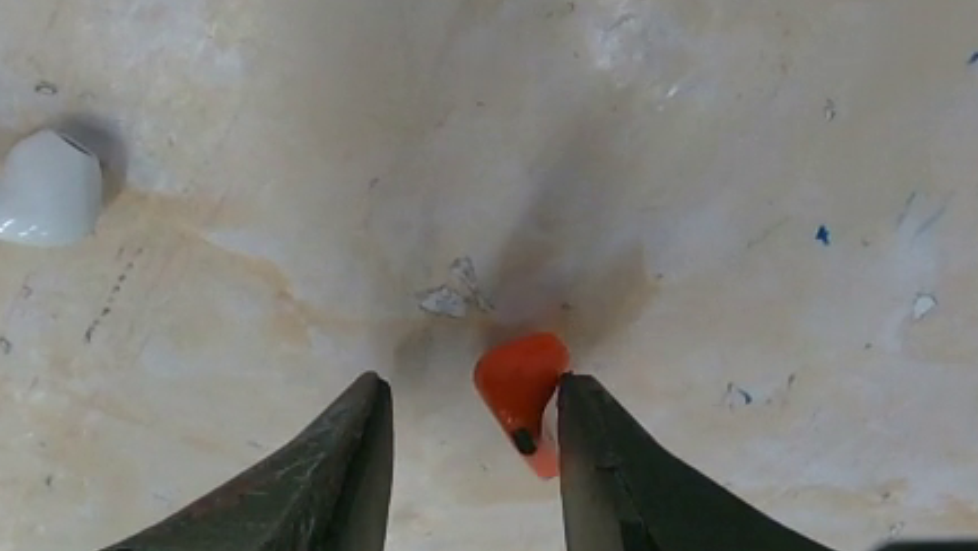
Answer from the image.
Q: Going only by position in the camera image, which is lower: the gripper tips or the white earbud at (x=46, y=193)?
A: the gripper tips
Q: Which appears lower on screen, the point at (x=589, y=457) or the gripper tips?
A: the point at (x=589, y=457)
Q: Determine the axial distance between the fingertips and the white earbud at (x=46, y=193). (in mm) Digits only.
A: 6
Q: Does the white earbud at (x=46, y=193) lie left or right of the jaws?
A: left
